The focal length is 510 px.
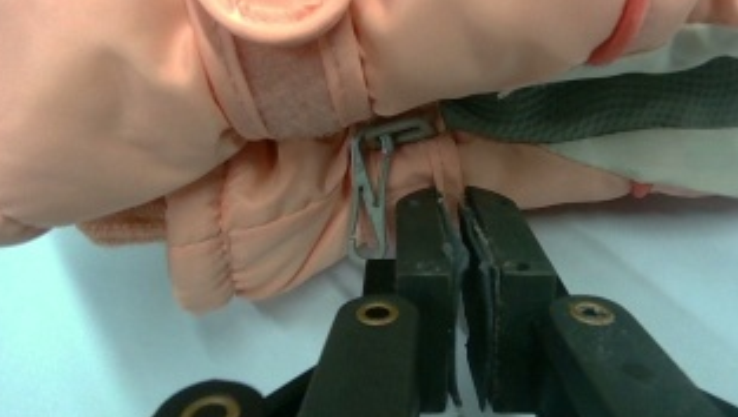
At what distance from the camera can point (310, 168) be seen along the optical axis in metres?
0.096

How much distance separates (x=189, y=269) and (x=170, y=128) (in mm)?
32

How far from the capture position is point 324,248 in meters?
0.110

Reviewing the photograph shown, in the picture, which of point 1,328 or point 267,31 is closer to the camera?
point 267,31

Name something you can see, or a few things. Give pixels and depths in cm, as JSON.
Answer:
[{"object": "small metal clip", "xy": [371, 187], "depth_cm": 10.0}, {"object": "glove", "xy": [262, 71], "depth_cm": 9.0}]

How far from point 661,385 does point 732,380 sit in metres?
0.069

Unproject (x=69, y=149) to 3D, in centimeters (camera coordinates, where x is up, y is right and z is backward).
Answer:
(1.0, -5.2, -9.4)

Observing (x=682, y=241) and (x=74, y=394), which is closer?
(x=682, y=241)

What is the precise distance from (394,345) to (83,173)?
0.069m

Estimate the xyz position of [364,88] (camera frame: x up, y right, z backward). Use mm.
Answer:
(22, -1, -93)

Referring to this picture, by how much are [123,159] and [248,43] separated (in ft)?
0.110

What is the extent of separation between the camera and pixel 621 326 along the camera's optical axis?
0.064 meters

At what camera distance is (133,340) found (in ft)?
0.475

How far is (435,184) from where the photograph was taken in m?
0.100

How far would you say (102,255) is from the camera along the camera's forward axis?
162 millimetres

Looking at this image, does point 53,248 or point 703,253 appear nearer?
point 703,253

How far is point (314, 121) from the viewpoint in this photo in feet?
0.327

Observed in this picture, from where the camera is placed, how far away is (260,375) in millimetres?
121
